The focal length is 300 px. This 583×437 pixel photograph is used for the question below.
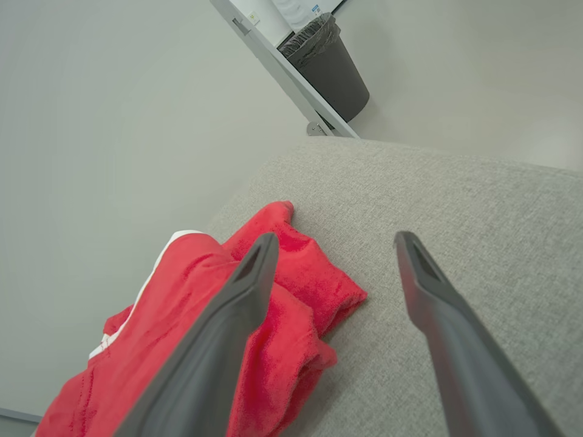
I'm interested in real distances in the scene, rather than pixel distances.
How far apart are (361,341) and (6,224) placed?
0.660m

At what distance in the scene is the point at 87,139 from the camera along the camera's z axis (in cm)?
55.2

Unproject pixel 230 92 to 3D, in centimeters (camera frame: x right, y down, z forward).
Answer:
(-12.3, -25.8, 62.6)

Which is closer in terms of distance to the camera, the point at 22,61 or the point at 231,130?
the point at 22,61

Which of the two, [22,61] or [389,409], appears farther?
[22,61]

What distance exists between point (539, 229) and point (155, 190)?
64.2 cm

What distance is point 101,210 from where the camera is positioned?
0.609 metres

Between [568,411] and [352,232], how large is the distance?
13.8 centimetres

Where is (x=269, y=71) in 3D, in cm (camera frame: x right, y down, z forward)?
(-4.6, -31.5, 64.8)

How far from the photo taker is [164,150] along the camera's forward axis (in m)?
0.615

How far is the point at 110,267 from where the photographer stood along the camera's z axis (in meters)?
0.662

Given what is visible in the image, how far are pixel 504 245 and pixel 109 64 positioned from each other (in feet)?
2.042

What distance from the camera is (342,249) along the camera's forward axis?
0.199 m

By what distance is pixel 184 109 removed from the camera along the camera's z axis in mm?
601

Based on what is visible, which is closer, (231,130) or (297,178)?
(297,178)

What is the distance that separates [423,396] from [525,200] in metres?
0.113

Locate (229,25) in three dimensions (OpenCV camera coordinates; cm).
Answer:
(-11.8, -37.1, 58.2)

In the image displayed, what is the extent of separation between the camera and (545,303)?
0.385 ft

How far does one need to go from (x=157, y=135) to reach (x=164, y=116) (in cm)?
3.8

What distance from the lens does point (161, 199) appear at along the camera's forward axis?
0.649m

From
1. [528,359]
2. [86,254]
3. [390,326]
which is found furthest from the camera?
[86,254]

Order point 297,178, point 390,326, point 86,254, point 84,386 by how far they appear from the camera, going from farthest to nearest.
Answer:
point 86,254 → point 297,178 → point 84,386 → point 390,326

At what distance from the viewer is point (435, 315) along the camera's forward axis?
0.228 ft
